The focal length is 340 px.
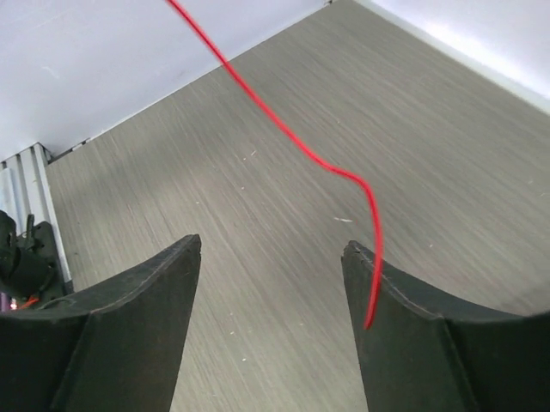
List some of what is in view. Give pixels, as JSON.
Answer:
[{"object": "wire", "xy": [331, 168]}]

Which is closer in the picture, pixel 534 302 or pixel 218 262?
pixel 534 302

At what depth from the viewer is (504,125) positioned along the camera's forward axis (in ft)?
1.561

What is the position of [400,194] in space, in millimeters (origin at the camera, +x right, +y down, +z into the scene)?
(169, -15, 454)

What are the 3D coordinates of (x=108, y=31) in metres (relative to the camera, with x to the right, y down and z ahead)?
(-0.297, -0.309, 0.590)

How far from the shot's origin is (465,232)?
41.2 cm

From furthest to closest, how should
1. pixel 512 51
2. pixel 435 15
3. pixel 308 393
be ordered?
pixel 435 15, pixel 512 51, pixel 308 393

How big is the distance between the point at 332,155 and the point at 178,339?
42.5 cm

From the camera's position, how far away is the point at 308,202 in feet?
1.564

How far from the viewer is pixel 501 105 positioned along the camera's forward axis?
494 mm

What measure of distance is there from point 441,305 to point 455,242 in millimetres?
379

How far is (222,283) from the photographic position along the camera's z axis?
442mm

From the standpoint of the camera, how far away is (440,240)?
413 mm

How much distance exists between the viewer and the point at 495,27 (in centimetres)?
50.8

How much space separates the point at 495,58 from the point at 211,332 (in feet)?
1.958

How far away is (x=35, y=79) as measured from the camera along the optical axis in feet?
1.924

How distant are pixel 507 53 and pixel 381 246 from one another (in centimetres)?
37.7

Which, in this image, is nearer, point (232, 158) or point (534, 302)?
point (534, 302)
